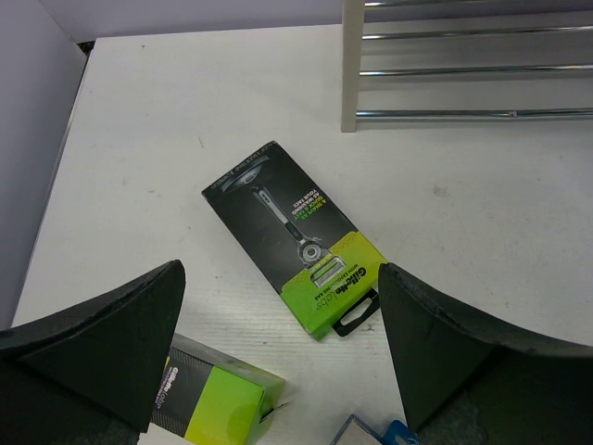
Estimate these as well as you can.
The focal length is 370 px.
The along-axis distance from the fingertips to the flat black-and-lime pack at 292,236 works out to 0.13 m.
